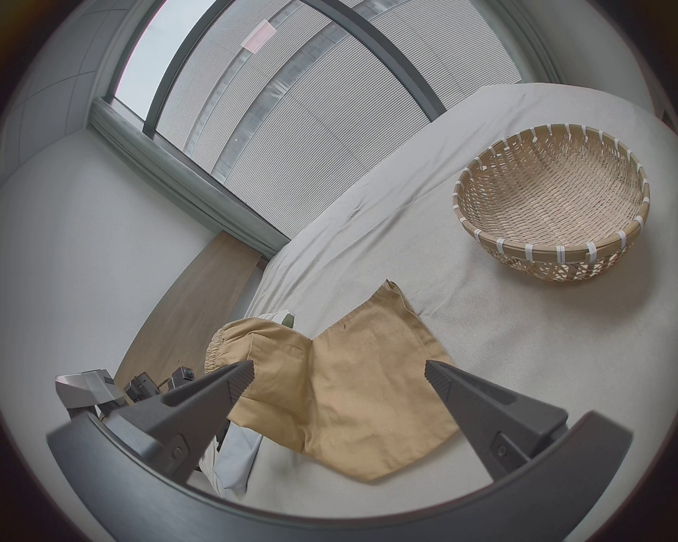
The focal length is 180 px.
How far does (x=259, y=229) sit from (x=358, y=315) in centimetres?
121.6

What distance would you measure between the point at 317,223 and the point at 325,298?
26.13 inches

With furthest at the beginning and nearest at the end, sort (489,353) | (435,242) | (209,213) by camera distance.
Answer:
(209,213) → (435,242) → (489,353)

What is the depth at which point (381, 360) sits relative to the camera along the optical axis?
0.843ft

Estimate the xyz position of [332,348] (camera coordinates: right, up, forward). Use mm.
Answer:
(-11, -154, 351)

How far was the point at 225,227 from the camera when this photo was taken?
49.56 inches

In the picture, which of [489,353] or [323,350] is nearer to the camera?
[489,353]

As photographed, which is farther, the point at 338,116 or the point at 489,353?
the point at 338,116

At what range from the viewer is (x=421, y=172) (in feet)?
1.656

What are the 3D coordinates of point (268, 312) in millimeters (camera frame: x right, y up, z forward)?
(-308, -181, 762)

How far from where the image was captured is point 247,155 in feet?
3.504

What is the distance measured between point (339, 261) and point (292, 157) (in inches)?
37.69

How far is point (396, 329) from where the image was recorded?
0.269m

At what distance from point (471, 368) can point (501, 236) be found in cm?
18.2

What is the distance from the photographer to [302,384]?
1.050ft

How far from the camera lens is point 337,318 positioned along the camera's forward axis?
1.326ft

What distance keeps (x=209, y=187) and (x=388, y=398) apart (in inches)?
59.48

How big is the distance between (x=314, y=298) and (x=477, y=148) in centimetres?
62.8

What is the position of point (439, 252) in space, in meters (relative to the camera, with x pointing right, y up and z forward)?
(0.176, 0.034, 0.294)

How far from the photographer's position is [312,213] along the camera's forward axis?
52.52 inches

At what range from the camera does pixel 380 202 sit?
1.949 feet

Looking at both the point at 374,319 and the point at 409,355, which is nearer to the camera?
the point at 409,355

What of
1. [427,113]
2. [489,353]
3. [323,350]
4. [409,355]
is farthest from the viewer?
[427,113]
